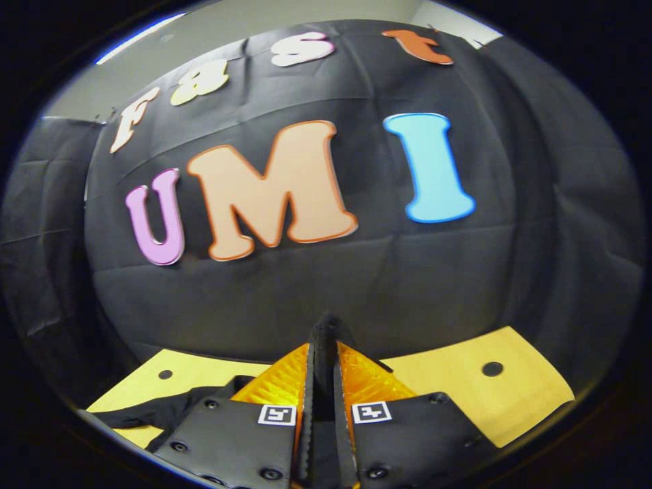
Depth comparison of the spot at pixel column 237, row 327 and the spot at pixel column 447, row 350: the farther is the spot at pixel column 237, row 327.
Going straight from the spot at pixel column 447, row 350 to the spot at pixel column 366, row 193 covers 45 cm.
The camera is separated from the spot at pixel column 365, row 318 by 47 cm.
